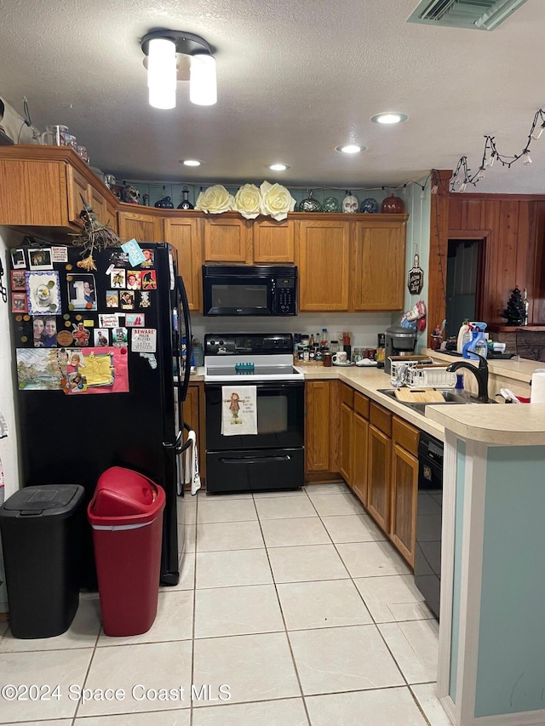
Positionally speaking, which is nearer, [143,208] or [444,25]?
[444,25]

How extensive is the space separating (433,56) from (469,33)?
0.65ft

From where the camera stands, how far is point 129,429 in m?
2.42

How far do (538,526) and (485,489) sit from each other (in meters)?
0.24

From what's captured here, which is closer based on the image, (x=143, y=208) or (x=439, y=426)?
(x=439, y=426)

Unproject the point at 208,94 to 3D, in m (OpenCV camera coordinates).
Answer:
(-0.25, -1.05, 1.95)

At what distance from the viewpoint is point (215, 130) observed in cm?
279

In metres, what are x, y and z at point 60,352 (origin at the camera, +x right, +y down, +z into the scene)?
(-0.99, -0.05, 2.31)

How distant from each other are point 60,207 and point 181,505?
1605 millimetres

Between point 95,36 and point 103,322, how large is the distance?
1.14 m

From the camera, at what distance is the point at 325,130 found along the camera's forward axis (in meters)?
2.80

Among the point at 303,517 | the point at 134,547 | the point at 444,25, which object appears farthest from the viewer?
the point at 303,517

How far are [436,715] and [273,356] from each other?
273cm

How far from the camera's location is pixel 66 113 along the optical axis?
2539 millimetres

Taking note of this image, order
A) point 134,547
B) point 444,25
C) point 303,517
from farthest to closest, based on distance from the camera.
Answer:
point 303,517
point 134,547
point 444,25

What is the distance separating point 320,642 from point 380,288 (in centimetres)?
279

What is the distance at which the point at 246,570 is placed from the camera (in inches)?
105

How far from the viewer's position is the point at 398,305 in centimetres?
417

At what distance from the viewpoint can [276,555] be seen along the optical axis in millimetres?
2822

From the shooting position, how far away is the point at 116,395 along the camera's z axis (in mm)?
2389

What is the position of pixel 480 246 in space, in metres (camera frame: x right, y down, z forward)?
(2.16, -1.21, 5.13)

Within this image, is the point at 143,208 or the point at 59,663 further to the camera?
the point at 143,208

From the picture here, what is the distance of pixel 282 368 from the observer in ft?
13.0
